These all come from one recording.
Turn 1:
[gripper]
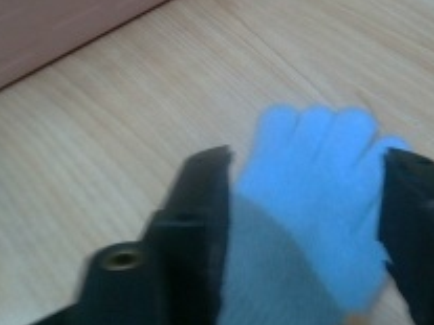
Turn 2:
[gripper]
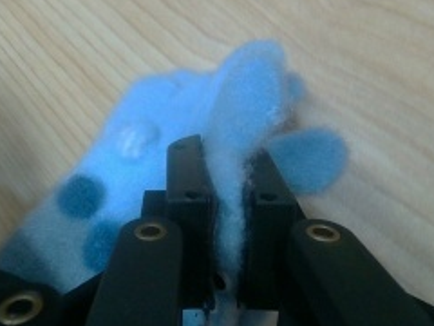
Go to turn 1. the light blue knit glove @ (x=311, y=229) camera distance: 179 millimeters
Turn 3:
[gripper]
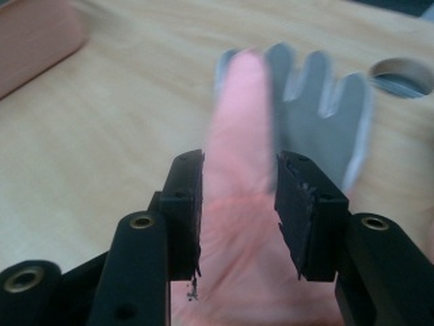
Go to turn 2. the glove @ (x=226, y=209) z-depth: 81 millimeters
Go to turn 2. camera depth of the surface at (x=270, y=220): 76 millimeters
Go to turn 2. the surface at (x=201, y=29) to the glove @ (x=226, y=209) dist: 107 millimeters
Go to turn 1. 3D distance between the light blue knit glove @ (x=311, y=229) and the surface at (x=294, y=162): 34 millimeters
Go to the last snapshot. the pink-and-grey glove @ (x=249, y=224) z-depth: 137 millimeters
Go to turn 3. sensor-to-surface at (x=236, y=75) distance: 186 millimeters
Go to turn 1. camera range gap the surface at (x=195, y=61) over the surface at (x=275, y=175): 61 millimeters
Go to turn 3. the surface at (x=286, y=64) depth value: 223 millimeters
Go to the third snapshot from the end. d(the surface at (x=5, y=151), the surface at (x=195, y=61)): 108 millimeters
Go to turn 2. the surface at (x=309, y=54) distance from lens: 152 millimeters
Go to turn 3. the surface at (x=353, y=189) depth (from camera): 194 millimeters
